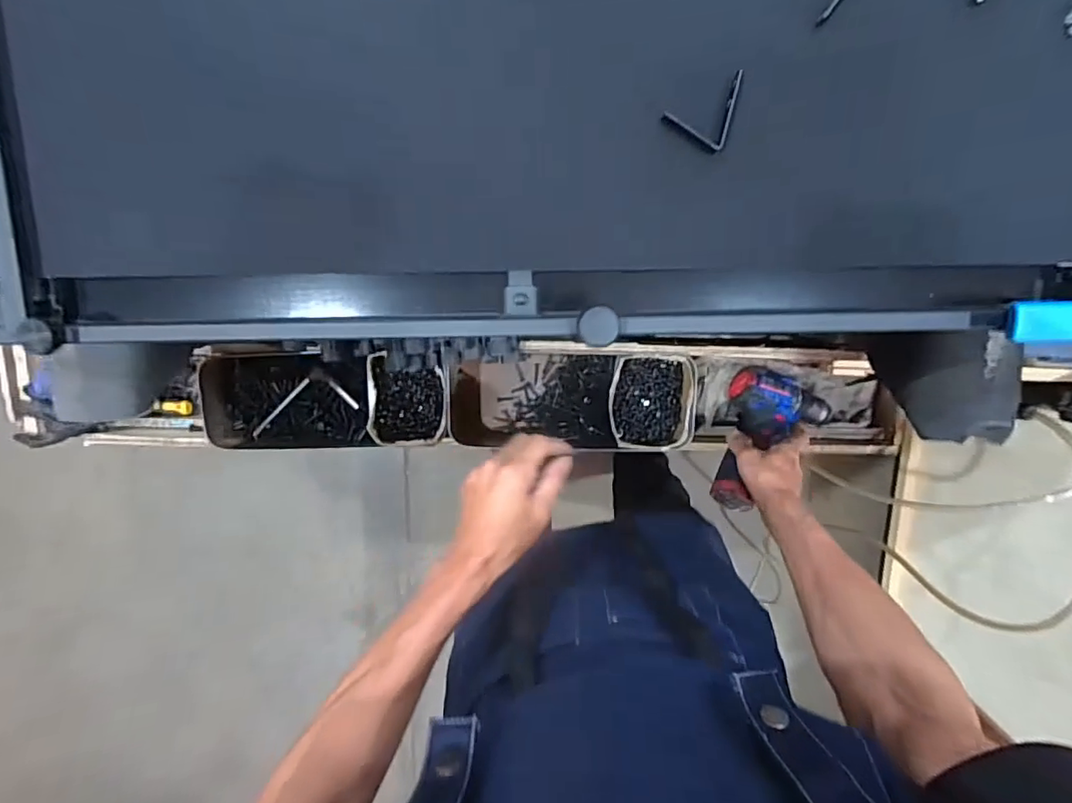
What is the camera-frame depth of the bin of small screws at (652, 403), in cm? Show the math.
Edges: (652, 356), (652, 450)
True size across the line of sight ≈ 12.3 cm
Apparent size = 450 − 356 = 94 px
Focal length ≈ 560 px
Distance from the camera = focal length × true size ÷ apparent size = 560 × 12.3 ÷ 94 = 73.3 cm
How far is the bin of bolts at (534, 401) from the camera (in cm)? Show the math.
Edges: (450, 397), (608, 400)
True size across the line of sight ≈ 21.6 cm
Apparent size = √((608 − 450)² + (400 − 397)²) = 158 px
Distance from the camera = focal length × true size ÷ apparent size = 560 × 21.6 ÷ 158 = 76.6 cm
